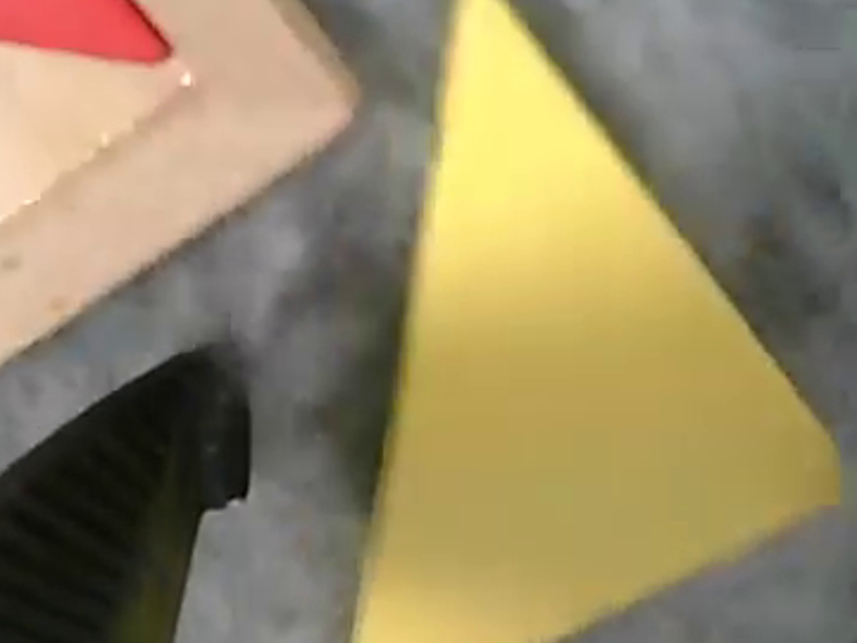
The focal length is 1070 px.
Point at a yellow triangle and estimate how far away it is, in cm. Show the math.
Position in the image: (572, 370)
Edges: (402, 350), (811, 416)
Span in the image = sqrt((811 - 402)^2 + (416 - 350)^2) = 414 px
Physical span ≈ 4.2 cm
Depth = focal length * physical span / span in the image = 1070 * 4.2 / 414 = 10.9 cm
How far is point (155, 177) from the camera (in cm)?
9.6
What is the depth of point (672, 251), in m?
0.10
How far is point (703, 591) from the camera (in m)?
0.13
